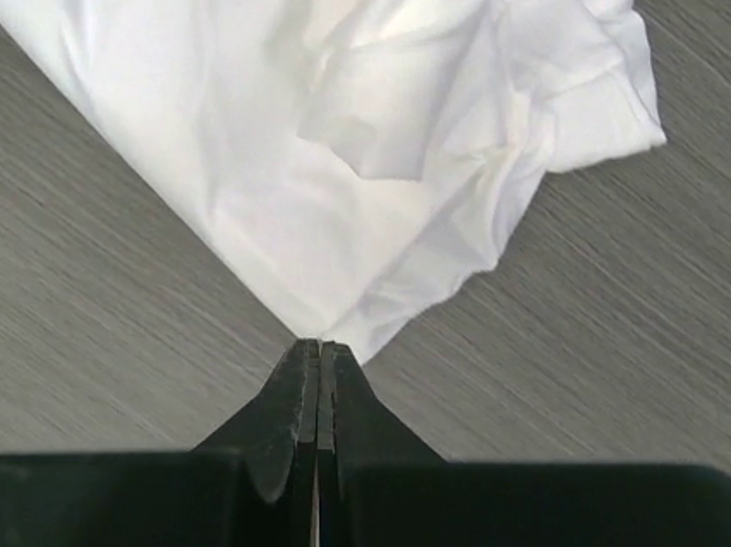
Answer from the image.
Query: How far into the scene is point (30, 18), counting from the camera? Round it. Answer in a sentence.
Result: It's roughly 26cm from the lens.
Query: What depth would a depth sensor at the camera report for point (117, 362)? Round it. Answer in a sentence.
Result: Point (117, 362) sits about 28cm away.
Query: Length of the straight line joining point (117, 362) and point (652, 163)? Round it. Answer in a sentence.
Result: I get 25cm.
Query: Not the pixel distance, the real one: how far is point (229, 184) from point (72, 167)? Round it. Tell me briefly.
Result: Around 7cm.
